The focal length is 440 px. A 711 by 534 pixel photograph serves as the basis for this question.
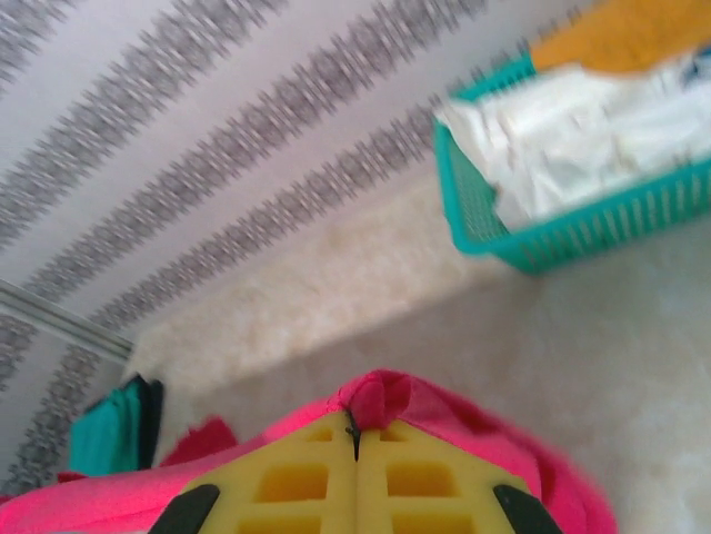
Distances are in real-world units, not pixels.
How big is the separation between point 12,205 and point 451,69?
694 millimetres

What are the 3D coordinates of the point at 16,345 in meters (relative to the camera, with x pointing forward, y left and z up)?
(0.818, 0.643, -0.139)

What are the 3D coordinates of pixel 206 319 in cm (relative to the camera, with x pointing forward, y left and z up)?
(82.3, 28.2, -9.1)

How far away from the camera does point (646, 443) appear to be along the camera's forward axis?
1.070 feet

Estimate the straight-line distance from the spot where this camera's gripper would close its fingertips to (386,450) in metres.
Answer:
0.021

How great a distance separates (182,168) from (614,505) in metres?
0.640

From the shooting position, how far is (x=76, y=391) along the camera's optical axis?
87.4cm

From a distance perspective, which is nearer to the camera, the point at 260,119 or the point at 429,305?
the point at 429,305

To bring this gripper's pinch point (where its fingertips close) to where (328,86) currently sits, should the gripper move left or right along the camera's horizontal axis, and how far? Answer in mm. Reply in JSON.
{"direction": "left", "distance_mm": 36}

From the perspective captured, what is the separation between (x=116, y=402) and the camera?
28.13 inches

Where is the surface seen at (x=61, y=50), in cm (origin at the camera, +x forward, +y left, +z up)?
(51.4, 35.0, 26.3)

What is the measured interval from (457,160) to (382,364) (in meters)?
0.249

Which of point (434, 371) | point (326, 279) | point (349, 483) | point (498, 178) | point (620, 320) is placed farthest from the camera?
point (326, 279)

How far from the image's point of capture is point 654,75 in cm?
42.8

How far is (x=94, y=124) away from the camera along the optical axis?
58.6cm

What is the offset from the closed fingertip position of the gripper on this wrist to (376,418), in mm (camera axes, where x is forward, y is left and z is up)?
(-10, -3, 7)

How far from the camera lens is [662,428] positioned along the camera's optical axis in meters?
0.325

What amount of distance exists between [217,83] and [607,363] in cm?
53.2

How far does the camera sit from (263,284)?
76.9cm

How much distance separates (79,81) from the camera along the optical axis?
0.543m

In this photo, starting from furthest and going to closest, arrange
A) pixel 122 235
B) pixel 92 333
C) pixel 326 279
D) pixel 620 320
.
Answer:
pixel 92 333 → pixel 122 235 → pixel 326 279 → pixel 620 320

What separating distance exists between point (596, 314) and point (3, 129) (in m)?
0.762

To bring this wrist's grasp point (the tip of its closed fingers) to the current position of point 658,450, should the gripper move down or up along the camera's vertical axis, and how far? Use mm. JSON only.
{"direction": "down", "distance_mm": 96}

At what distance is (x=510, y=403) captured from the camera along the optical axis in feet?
1.322

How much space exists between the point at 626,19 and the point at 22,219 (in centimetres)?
88.0

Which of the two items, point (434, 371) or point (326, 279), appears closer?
point (434, 371)
